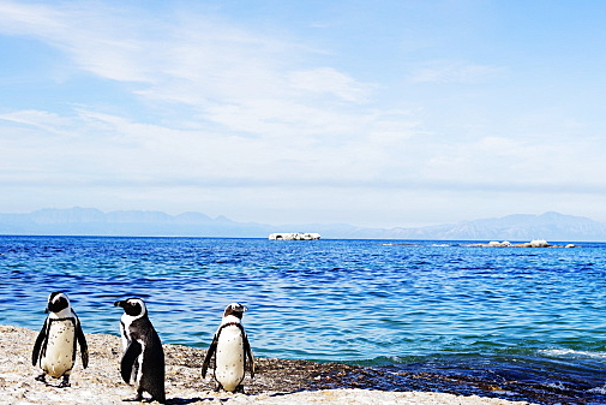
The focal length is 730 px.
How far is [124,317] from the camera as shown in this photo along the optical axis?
9251mm

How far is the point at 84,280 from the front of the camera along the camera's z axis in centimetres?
3487

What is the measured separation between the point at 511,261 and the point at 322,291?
40647 mm

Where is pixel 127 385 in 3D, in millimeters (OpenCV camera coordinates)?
(-2103, 2228, 9428)

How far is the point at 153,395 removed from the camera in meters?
8.68

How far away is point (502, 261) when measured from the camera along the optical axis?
218 ft

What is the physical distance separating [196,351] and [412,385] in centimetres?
455

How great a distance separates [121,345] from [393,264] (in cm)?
4323

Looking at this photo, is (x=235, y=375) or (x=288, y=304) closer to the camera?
(x=235, y=375)

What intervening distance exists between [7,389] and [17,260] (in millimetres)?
50994

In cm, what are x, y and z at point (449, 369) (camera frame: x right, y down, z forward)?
(266, 303, 1319)

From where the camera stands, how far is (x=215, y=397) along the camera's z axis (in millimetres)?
9234

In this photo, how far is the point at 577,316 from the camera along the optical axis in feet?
70.1

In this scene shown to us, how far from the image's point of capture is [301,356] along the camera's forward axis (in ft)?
49.2

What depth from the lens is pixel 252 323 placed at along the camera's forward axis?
1961 cm

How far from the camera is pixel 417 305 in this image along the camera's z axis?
24583mm

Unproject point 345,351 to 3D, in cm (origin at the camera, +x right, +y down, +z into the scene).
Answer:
(91, 313, 1556)

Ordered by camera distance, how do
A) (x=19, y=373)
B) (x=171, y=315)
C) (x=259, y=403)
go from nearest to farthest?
(x=259, y=403) → (x=19, y=373) → (x=171, y=315)

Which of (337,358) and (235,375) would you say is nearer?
(235,375)

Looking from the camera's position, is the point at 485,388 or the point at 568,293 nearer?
the point at 485,388

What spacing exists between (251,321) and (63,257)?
4805 centimetres

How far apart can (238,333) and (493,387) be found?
456 centimetres

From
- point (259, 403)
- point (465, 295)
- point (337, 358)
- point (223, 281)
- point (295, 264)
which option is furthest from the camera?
point (295, 264)
